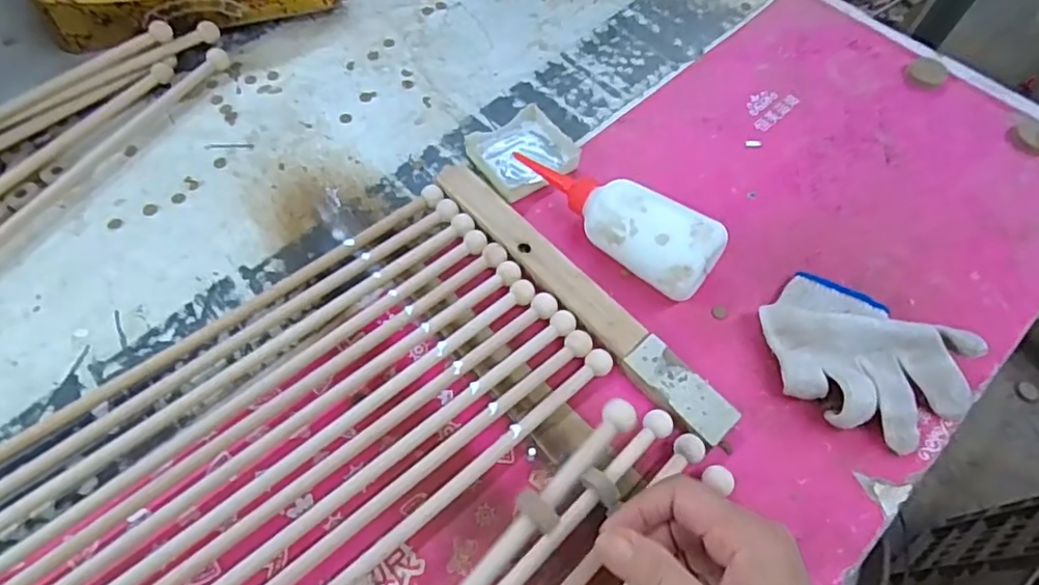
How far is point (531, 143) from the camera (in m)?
0.509
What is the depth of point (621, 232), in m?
0.433
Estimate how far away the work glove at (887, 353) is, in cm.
41.7
